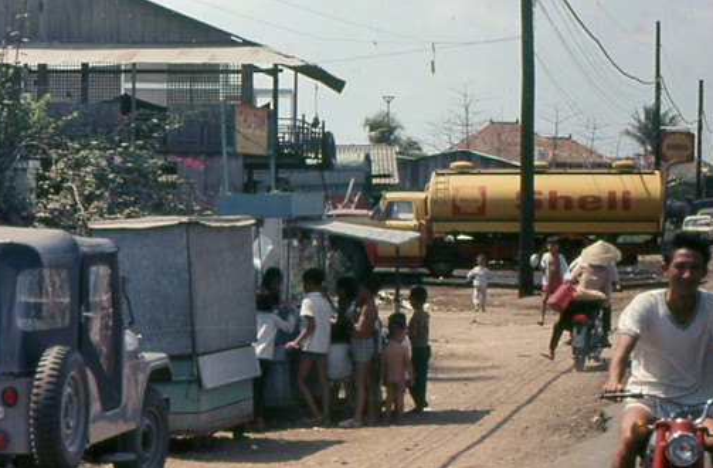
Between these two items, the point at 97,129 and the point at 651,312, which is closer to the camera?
the point at 651,312

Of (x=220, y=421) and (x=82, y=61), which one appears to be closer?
(x=220, y=421)

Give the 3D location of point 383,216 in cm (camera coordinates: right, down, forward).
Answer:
(77, -51, 3869)

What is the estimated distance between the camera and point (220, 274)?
1296cm

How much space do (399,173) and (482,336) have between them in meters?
50.0

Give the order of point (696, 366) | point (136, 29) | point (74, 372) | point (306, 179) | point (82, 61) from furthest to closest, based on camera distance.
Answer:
point (306, 179), point (136, 29), point (82, 61), point (74, 372), point (696, 366)

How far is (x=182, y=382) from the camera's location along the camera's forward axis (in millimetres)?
12203

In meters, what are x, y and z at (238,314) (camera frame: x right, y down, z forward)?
(-1.15, 0.78, 13.17)

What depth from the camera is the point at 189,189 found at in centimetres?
2055

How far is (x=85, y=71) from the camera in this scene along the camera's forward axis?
31707 mm

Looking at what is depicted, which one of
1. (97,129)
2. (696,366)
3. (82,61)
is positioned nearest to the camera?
(696,366)

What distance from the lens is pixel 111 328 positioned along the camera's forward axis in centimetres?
963

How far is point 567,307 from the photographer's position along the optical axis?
1851cm

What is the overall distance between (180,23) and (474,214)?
32.5 feet

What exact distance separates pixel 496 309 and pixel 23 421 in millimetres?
21607

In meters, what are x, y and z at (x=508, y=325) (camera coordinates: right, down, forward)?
(2.87, 1.73, 25.83)

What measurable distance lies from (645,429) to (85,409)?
385 centimetres

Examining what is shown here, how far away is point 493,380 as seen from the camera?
17954mm

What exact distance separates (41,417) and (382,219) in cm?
3066

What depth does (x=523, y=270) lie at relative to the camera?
31113mm

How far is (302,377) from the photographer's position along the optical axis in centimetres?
1442

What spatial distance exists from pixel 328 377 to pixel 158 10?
25455 mm
